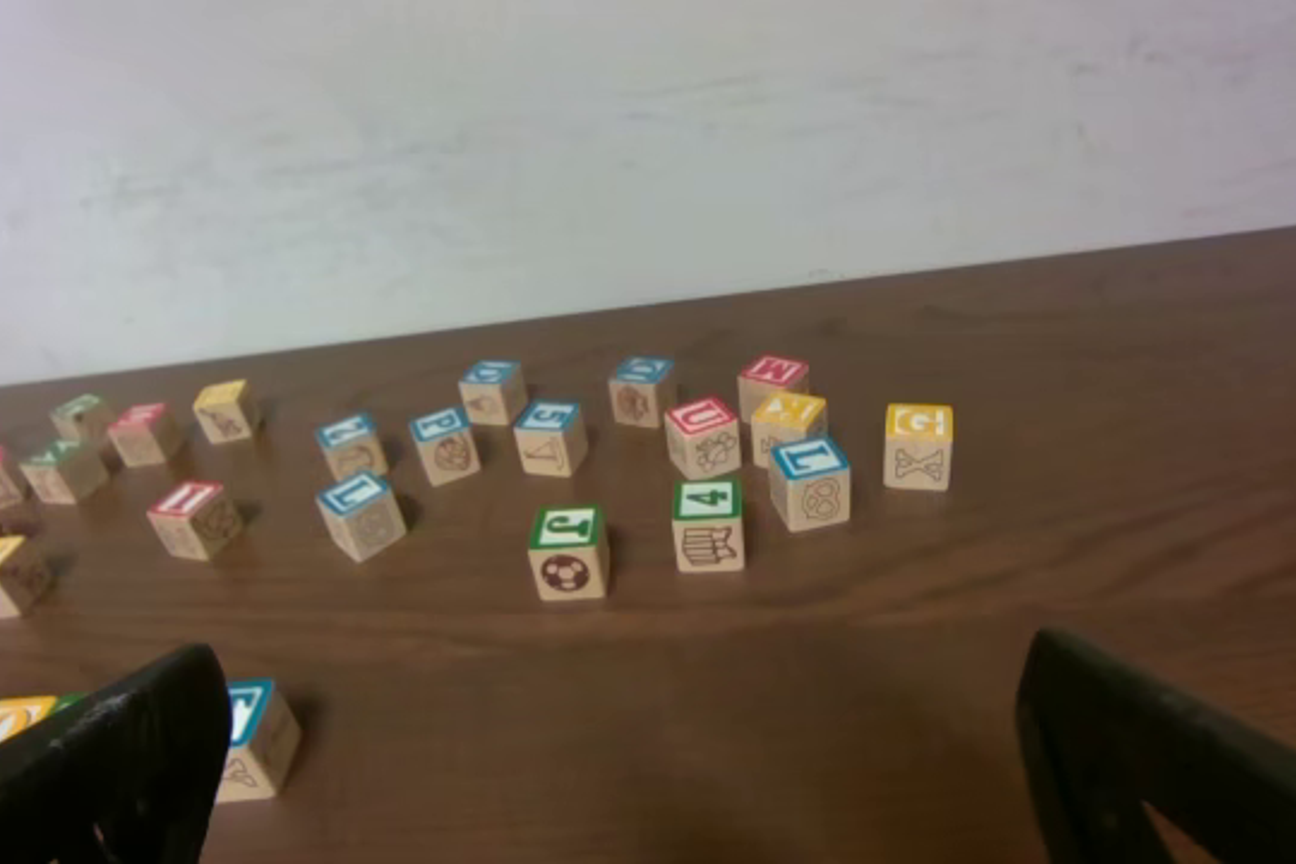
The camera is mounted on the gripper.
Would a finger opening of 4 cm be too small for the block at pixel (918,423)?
no
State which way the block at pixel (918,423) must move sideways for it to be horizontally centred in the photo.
left
